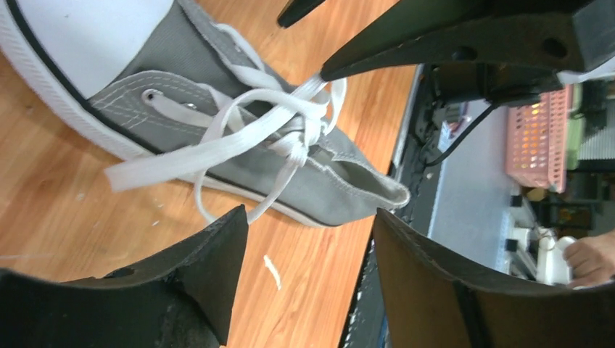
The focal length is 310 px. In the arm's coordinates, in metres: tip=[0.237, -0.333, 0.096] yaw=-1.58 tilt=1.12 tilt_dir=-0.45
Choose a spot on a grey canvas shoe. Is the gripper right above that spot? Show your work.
Grey canvas shoe: pixel (178, 101)
Where the gripper would land: (258, 209)
Offset right in the picture ≈ -0.049 m
Offset up in the picture ≈ 0.053 m
Picture right, in the arm's axes = (cos(yaw), sin(yaw)) = (cos(-1.58), sin(-1.58)) = (-0.009, -1.000)
Picture up, in the arm's axes = (-sin(yaw), cos(yaw)) = (1.000, -0.009)
Move = offset right × picture right + offset up × picture up = -0.049 × (-0.009, -1.000) + 0.053 × (1.000, -0.009) = (0.053, 0.049) m
Goal = tip + move = (0.237, -0.333) + (0.053, 0.049) = (0.290, -0.284) m
Length of the move = √(0.053² + 0.049²) = 0.072 m
Lined up (within 0.02 m)? 0.072 ≥ 0.02, so no
